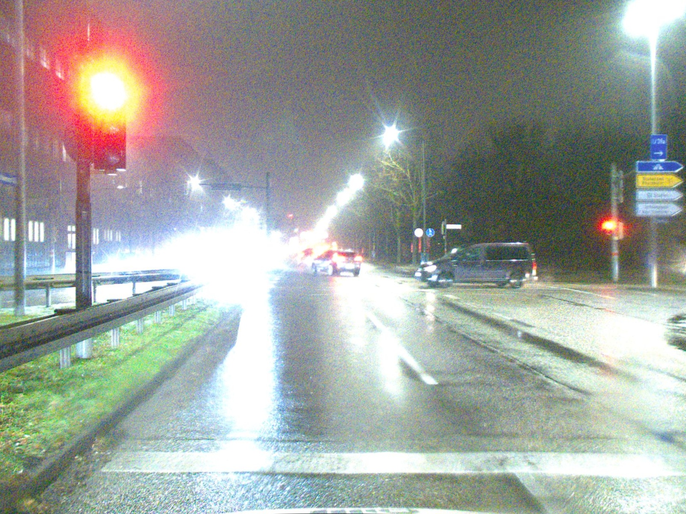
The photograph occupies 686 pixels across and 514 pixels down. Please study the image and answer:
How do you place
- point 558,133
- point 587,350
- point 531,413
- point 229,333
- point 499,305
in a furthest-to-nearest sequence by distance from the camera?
point 558,133
point 499,305
point 229,333
point 587,350
point 531,413

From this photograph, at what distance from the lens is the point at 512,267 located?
28.0 metres

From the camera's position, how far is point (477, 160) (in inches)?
2977

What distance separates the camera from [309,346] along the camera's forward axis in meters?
11.4

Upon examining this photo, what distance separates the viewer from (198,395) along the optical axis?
7566mm

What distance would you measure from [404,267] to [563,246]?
40.4 feet

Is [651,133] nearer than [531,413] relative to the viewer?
No

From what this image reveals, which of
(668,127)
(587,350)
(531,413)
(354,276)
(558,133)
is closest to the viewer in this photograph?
(531,413)

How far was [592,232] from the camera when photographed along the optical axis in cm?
5340

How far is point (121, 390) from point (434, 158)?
179 feet

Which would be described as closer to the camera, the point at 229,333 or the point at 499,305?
the point at 229,333

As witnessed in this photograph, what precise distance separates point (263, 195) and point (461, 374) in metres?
33.7

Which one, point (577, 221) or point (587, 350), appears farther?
point (577, 221)

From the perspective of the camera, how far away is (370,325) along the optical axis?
1440cm

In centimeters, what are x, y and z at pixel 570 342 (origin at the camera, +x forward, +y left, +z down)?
(1188, -388, 139)

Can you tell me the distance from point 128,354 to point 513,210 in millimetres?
62191

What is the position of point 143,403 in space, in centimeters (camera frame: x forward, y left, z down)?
(685, 198, 139)

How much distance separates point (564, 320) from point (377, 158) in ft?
144

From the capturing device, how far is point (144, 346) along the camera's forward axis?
31.3 feet

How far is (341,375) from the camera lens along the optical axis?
29.0 feet

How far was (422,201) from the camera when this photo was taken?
53.0m

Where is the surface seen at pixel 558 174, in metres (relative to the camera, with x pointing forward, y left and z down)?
(54.16, -16.71, -6.16)

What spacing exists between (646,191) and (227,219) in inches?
946
